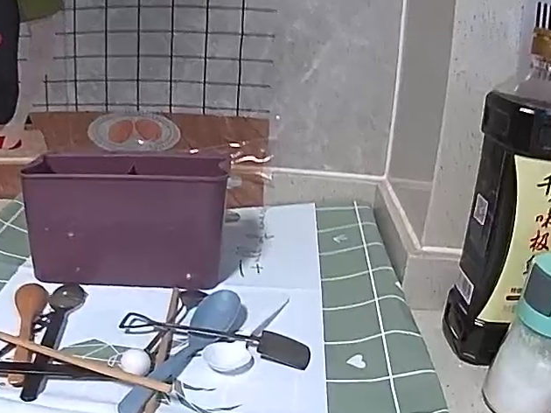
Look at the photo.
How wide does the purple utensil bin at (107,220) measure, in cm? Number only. 17.7
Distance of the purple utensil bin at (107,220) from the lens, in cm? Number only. 46.2
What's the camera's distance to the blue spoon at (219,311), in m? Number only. 0.439
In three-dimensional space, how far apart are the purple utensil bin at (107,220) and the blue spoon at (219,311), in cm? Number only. 12.7
